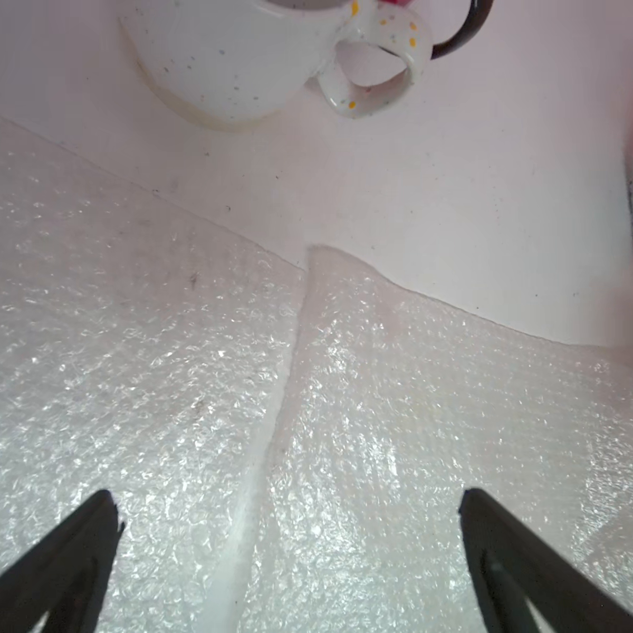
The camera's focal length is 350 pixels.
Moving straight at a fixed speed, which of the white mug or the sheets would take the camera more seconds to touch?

the sheets

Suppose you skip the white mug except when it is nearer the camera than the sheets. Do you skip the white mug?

no

